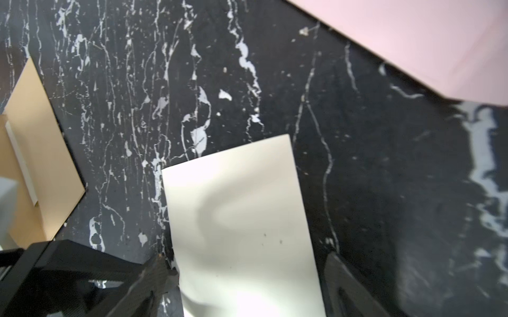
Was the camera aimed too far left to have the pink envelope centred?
yes
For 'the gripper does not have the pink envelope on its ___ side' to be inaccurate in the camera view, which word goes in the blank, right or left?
right
